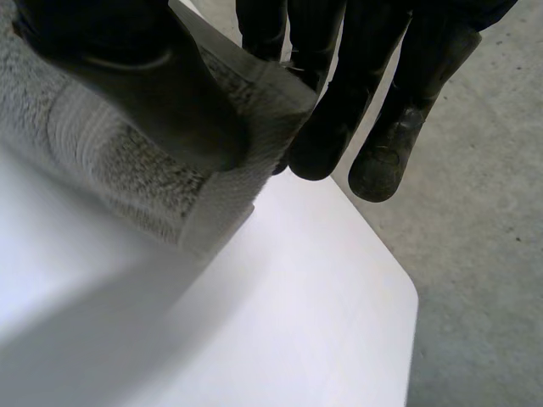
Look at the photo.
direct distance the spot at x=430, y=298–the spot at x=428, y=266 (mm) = 77
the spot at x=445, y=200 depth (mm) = 644
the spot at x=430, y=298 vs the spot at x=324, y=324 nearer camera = spot at x=324, y=324
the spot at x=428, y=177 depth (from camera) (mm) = 646
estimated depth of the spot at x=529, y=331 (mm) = 646
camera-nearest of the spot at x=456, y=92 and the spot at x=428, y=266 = spot at x=456, y=92
